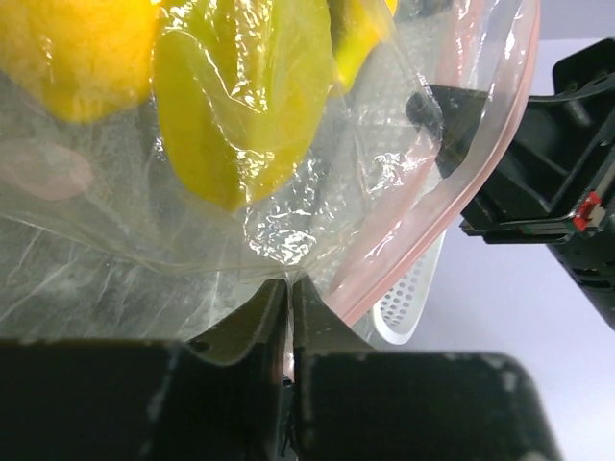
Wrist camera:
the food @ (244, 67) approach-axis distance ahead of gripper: 4 cm.
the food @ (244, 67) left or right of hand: Left.
